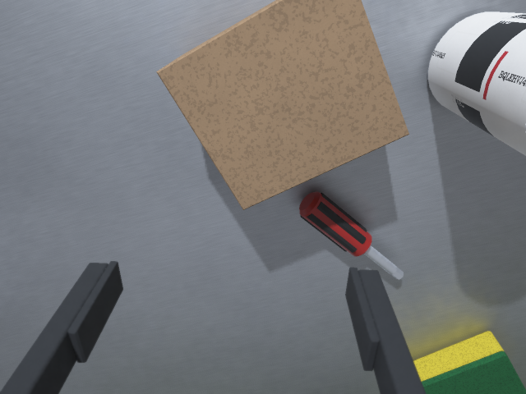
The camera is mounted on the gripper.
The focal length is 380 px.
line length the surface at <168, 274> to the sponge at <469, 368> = 30.2 centimetres
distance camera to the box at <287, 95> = 20.7 centimetres
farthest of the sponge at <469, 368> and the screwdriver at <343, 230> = The sponge
